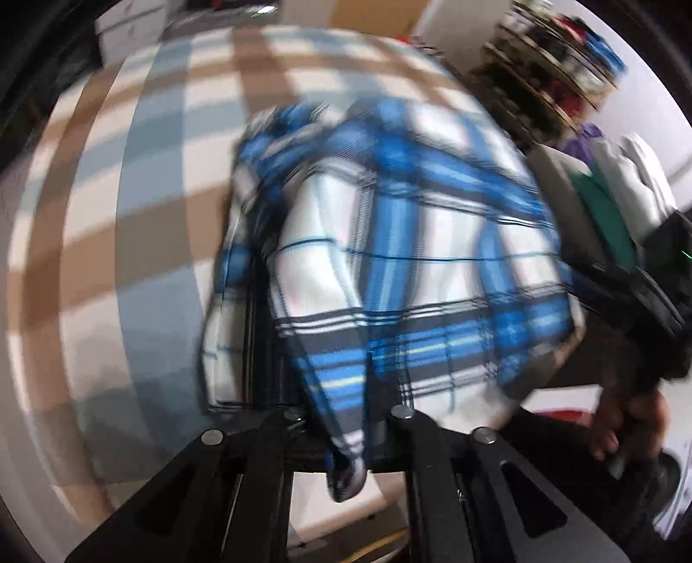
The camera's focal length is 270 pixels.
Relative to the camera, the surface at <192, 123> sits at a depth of 19.2cm.
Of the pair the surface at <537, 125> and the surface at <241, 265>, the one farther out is the surface at <537, 125>.
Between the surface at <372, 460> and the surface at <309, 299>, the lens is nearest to the surface at <372, 460>.
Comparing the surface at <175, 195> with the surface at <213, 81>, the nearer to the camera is the surface at <175, 195>.
